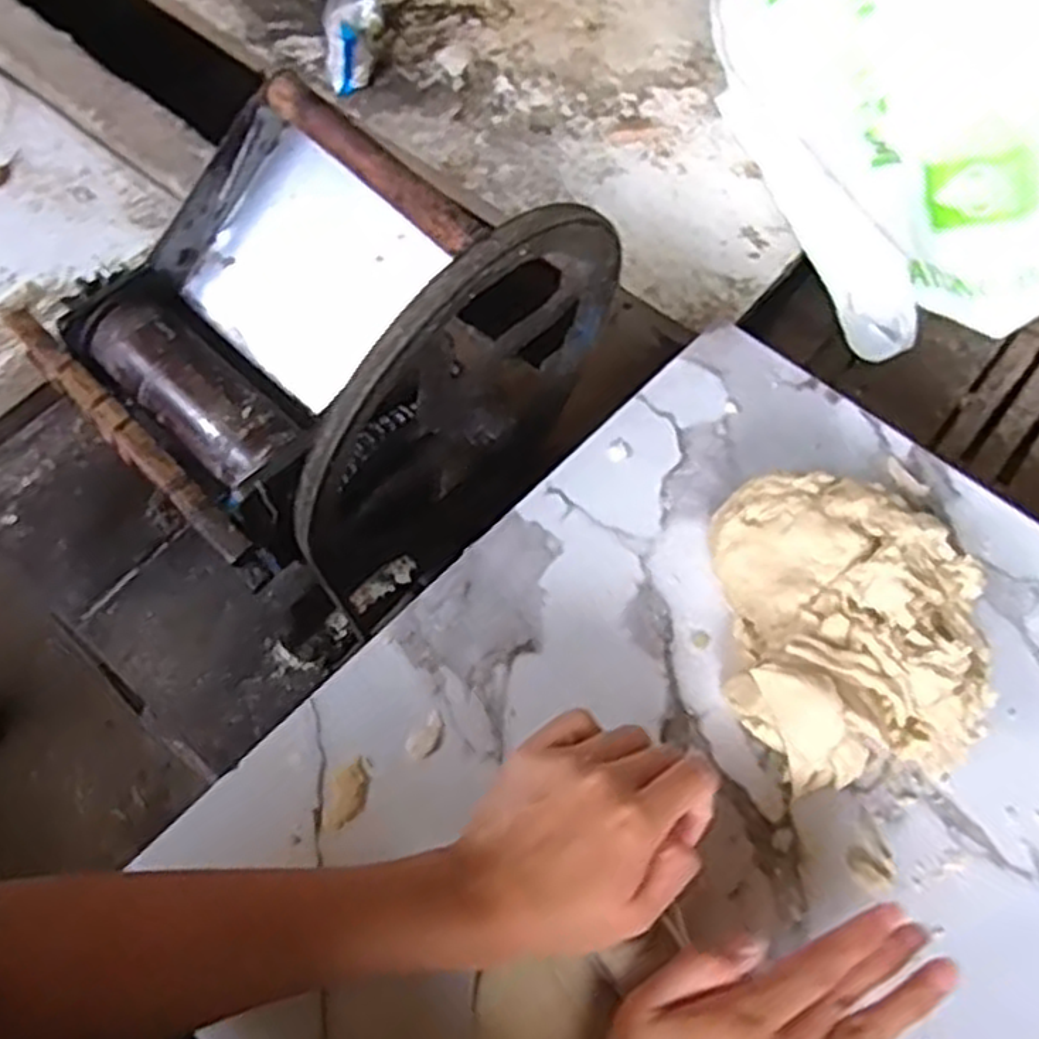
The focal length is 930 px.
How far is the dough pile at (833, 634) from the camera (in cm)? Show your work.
Endpoints: (815, 470), (813, 793)
True span: about 16.1 cm
Apparent span = sqrt((815 - 813)^2 + (793 - 470)^2) = 323 px
Distance from the camera = focal length * true span / apparent span = 930 * 16.1 / 323 = 46.4 cm
